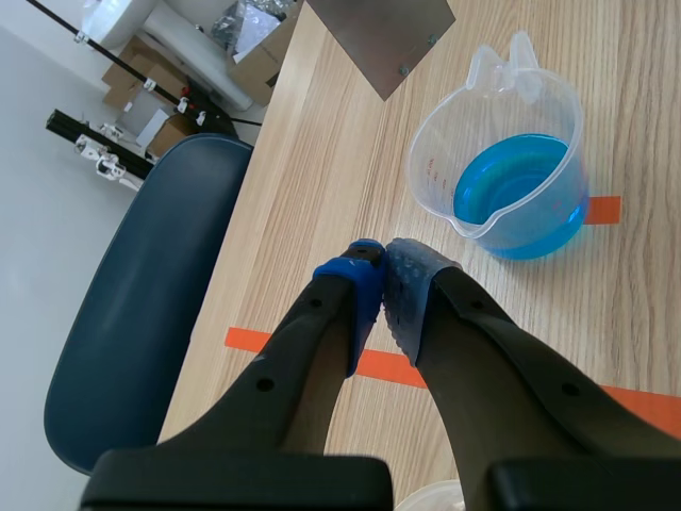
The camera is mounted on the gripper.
| the spot at column 375, row 42 range from camera (m) | 0.16 |
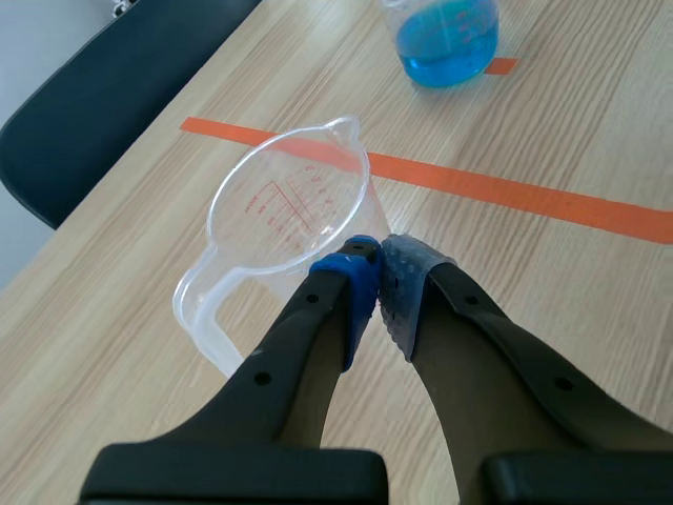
| the spot at column 124, row 419 range from camera (m) | 0.29 |
